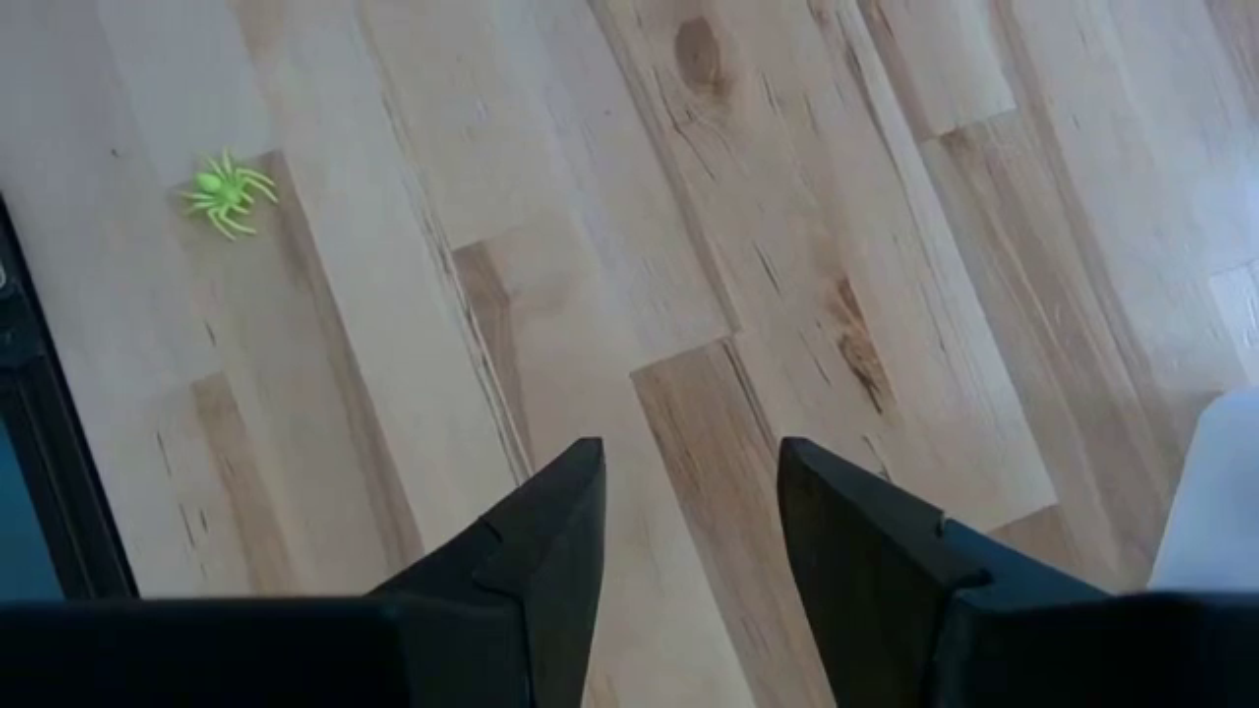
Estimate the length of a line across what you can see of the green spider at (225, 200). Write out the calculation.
True size ≈ 2.3 cm
Endpoints: (211, 223), (247, 168)
Apparent size = √((247 − 211)² + (223 − 168)²) = 66 px
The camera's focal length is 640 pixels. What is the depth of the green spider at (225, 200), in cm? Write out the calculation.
Depth = focal length × true size / apparent size = 640 × 2.3 / 66 = 22.3 cm
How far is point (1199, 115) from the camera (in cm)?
24.8
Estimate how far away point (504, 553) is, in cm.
6.5
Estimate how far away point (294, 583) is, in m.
0.22
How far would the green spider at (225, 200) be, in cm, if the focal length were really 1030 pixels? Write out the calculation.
Depth = focal length × true size / apparent size = 1030 × 2.3 / 66 = 35.9 cm
